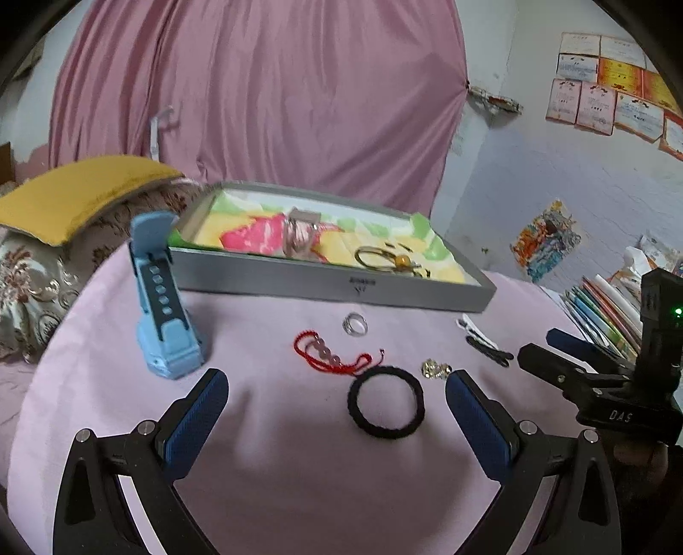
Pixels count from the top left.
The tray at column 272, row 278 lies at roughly 19.5 cm from the camera.
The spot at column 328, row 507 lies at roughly 9.7 cm from the camera.
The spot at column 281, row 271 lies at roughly 19.2 cm from the camera.
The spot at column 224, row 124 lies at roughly 97.9 cm from the camera.
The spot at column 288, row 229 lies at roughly 22.5 cm from the camera.
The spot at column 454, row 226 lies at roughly 147.3 cm from the camera.
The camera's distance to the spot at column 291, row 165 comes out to 117.0 cm.
